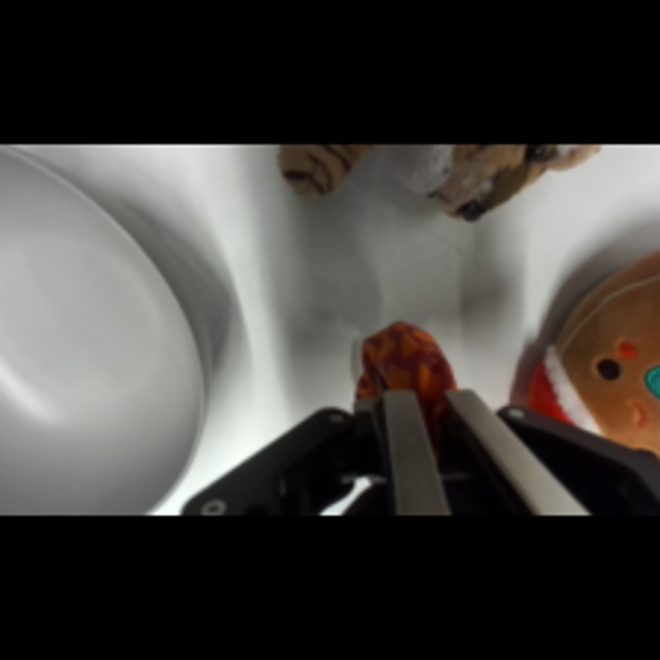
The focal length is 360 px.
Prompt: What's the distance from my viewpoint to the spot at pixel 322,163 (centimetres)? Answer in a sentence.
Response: The distance from the camera to the spot at pixel 322,163 is 13.6 centimetres.

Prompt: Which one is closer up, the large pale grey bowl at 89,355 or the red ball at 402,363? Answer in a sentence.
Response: Of the large pale grey bowl at 89,355 and the red ball at 402,363, the lower depth value goes to the red ball.

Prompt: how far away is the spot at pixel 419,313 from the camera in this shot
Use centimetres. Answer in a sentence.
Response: The distance between the lens and the spot at pixel 419,313 is 19.2 centimetres.

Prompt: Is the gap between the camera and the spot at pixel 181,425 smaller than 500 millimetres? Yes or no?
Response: yes

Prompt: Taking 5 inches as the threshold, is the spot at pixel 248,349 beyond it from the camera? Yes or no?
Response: yes

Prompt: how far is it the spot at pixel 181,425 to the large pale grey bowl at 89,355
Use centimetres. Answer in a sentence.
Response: distance from the spot at pixel 181,425 to the large pale grey bowl at 89,355 is roughly 6.7 centimetres

